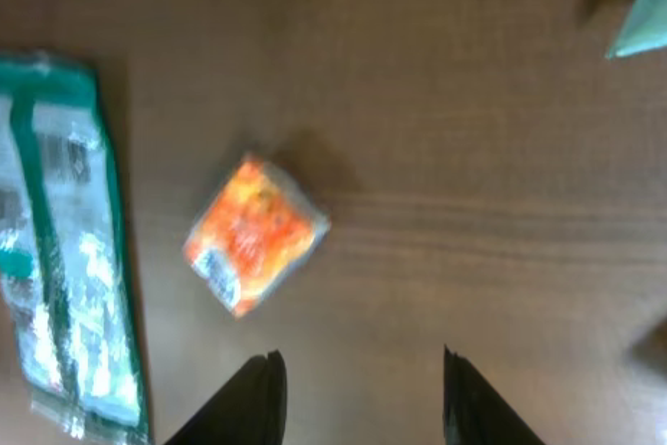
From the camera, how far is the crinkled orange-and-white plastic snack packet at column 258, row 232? about 24.1 centimetres
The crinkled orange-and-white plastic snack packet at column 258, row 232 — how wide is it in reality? about 7.3 centimetres
